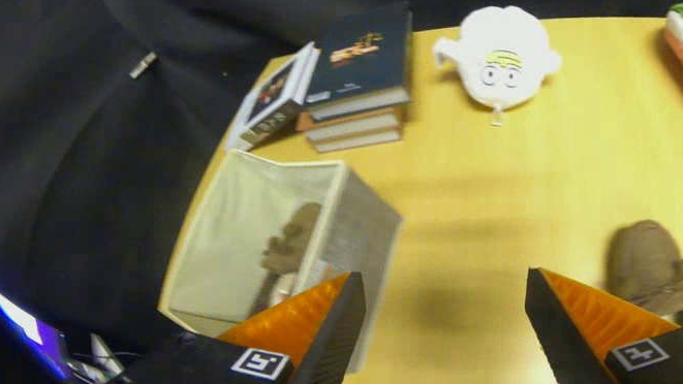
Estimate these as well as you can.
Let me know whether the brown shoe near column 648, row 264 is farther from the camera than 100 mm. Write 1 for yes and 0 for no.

1

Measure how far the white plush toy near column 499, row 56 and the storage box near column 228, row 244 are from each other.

They're about 489 mm apart.

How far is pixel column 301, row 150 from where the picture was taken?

Pixel column 301, row 150 sits about 657 mm away.

